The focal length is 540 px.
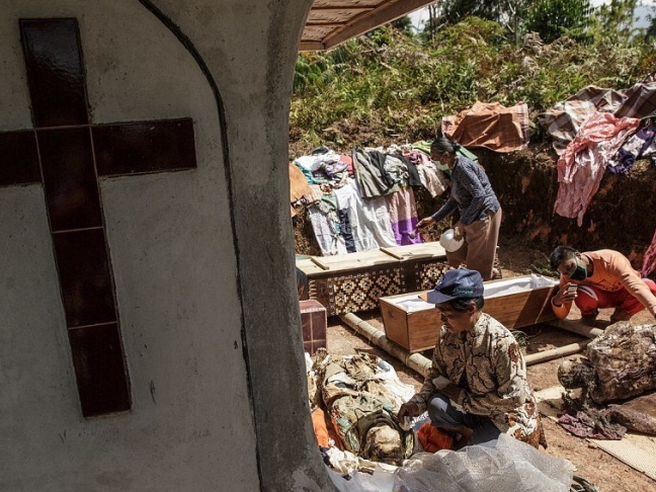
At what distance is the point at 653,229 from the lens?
7.89 m

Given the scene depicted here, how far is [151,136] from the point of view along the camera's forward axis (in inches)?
77.4

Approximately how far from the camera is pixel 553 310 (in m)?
6.43

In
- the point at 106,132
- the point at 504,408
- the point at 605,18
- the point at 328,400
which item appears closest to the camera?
the point at 106,132

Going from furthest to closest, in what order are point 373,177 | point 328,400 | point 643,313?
point 373,177 → point 643,313 → point 328,400

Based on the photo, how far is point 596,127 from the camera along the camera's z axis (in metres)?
8.78

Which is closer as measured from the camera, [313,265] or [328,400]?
[328,400]

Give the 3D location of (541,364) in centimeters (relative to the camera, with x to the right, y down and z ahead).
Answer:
(221, 124, 571)

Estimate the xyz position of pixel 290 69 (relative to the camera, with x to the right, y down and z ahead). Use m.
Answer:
(-0.15, -0.69, 2.13)

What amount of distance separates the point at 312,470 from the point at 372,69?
44.9ft

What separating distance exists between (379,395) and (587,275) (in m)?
2.74

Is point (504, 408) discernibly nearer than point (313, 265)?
Yes

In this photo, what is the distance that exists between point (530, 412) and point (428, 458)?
105 cm

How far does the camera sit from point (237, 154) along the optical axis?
6.86 ft

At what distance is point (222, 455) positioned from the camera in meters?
2.22

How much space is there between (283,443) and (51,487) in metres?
0.93

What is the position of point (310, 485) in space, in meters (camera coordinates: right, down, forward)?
(-0.08, 1.06, 2.37)

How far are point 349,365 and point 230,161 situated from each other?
3.07 metres

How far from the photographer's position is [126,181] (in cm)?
197

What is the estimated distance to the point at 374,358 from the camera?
5027 millimetres

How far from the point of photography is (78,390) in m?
2.02

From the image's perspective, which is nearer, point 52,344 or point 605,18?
point 52,344

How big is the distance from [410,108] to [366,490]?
1052 cm
